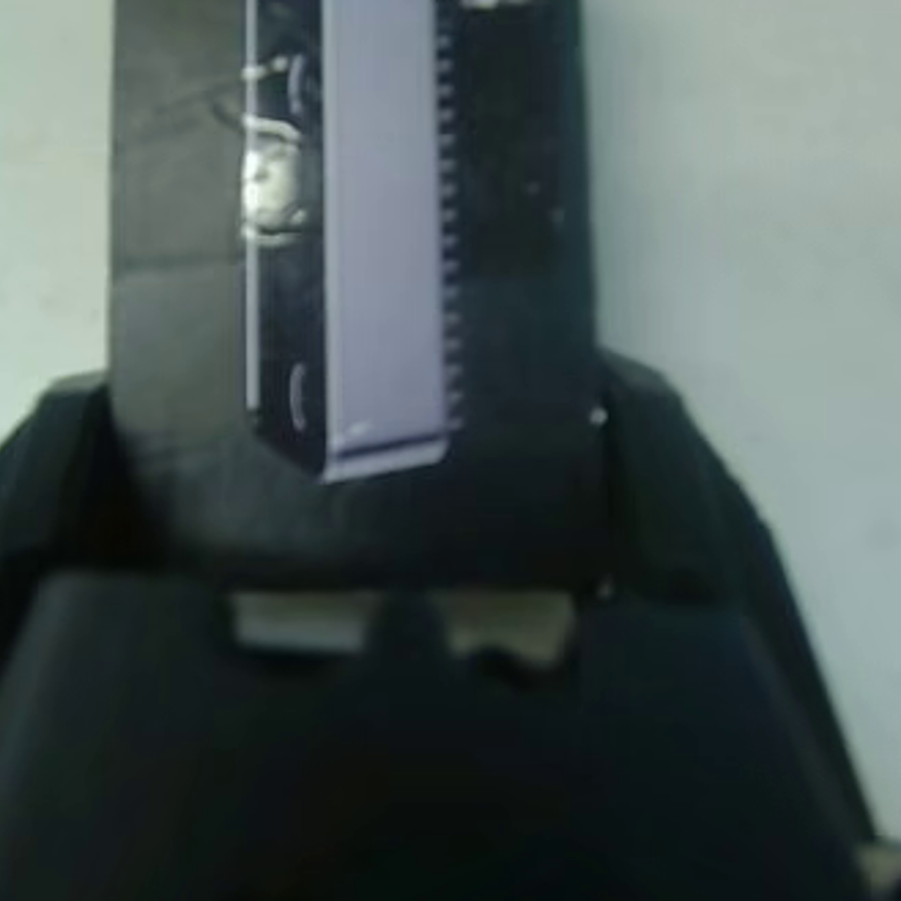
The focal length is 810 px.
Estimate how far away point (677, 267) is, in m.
0.123
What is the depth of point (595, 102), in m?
0.134
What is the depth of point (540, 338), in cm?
9.0
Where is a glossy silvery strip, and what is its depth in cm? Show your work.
Position in the image: (384, 113)
Opposite edges: (323, 131), (436, 130)
Size in the image = √((436 − 323)² + (131 − 130)²) = 113 px
True size ≈ 1.3 cm
Depth = focal length × true size / size in the image = 810 × 1.3 / 113 = 9.3 cm
